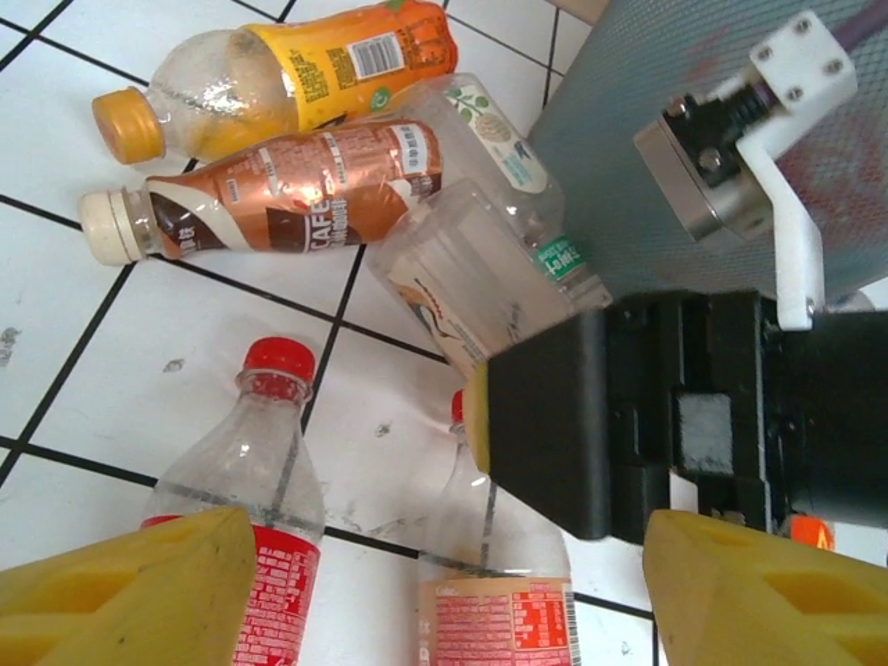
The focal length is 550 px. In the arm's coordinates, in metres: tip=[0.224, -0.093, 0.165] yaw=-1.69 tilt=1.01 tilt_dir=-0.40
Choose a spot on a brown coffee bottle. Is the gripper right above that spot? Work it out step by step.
Brown coffee bottle: pixel (279, 196)
Spot straight below the gripper: (313, 581)
Gap right in the picture ≈ -0.034 m
Gap up in the picture ≈ 0.157 m
Picture right, in the arm's axes = (cos(yaw), sin(yaw)) = (cos(-1.69), sin(-1.69)) = (-0.119, -0.993)
Picture up, in the arm's axes = (-sin(yaw), cos(yaw)) = (0.993, -0.119)
Move = gap right × picture right + gap up × picture up = -0.034 × (-0.119, -0.993) + 0.157 × (0.993, -0.119) = (0.160, 0.015) m
Goal = tip + move = (0.224, -0.093) + (0.160, 0.015) = (0.384, -0.078) m
Distance to move = √(0.160² + 0.015²) = 0.161 m
Lined up (within 0.02 m)? 0.161 ≥ 0.02, so no
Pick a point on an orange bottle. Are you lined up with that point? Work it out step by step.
Orange bottle: pixel (279, 70)
Spot straight below the gripper: (313, 581)
Gap right in the picture ≈ -0.045 m
Gap up in the picture ≈ 0.226 m
Picture right, in the arm's axes = (cos(yaw), sin(yaw)) = (cos(-1.69), sin(-1.69)) = (-0.119, -0.993)
Picture up, in the arm's axes = (-sin(yaw), cos(yaw)) = (0.993, -0.119)
Move = gap right × picture right + gap up × picture up = -0.045 × (-0.119, -0.993) + 0.226 × (0.993, -0.119) = (0.230, 0.018) m
Goal = tip + move = (0.224, -0.093) + (0.230, 0.018) = (0.454, -0.075) m
Distance to move = √(0.230² + 0.018²) = 0.231 m
Lined up (within 0.02 m)? 0.231 ≥ 0.02, so no
